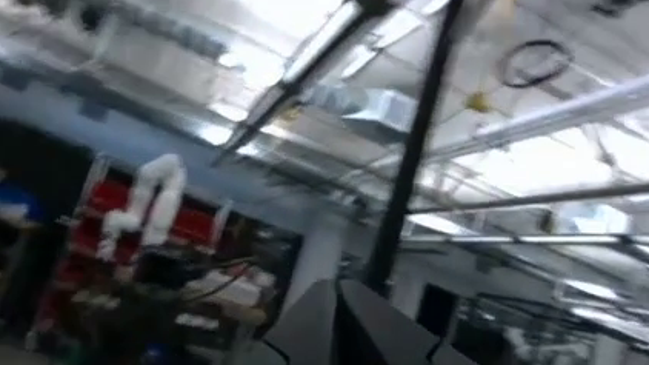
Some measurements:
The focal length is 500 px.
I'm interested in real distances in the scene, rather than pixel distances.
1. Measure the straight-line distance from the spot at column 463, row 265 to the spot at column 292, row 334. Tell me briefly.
About 4.06 m.
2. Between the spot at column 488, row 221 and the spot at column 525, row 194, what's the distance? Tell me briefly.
About 0.37 m.
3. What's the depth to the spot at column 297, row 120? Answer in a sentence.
The depth is 3.66 m.
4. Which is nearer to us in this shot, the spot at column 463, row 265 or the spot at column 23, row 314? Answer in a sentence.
Pretty sure it's the spot at column 23, row 314.
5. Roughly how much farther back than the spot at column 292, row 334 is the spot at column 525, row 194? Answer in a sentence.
The spot at column 525, row 194 sits 3.60 m further back.
